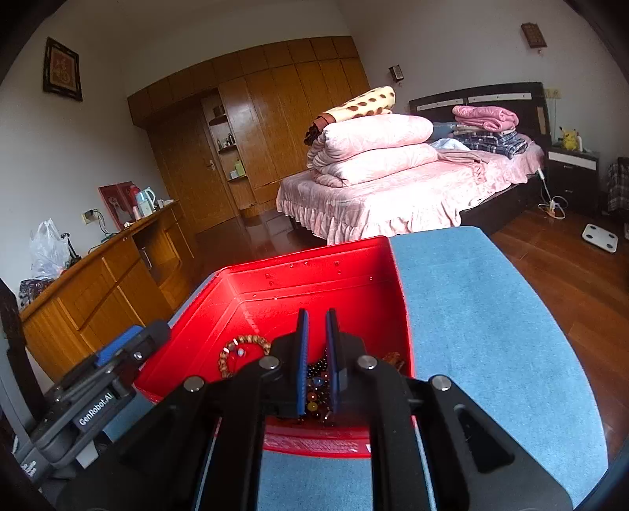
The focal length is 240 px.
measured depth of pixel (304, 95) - 9.7 feet.
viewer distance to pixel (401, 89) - 8.5 feet.
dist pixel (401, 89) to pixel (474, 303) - 11.5 feet.
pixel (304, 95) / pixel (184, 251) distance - 8.9 feet.
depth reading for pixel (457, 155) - 3.7 feet.
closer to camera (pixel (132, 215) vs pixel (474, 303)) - Pixel (474, 303).
